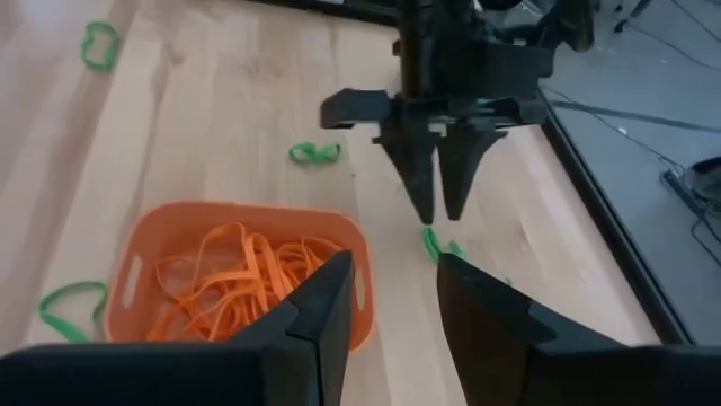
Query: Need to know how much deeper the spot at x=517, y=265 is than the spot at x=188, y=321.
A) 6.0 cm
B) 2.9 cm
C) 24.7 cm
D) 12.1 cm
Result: D
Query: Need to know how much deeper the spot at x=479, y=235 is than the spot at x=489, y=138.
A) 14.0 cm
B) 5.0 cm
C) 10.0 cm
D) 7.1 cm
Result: C
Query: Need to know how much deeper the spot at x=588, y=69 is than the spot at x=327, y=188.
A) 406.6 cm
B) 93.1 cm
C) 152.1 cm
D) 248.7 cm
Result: D
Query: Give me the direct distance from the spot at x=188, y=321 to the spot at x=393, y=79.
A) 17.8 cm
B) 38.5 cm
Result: B
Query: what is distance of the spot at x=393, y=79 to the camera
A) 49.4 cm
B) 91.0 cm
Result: A
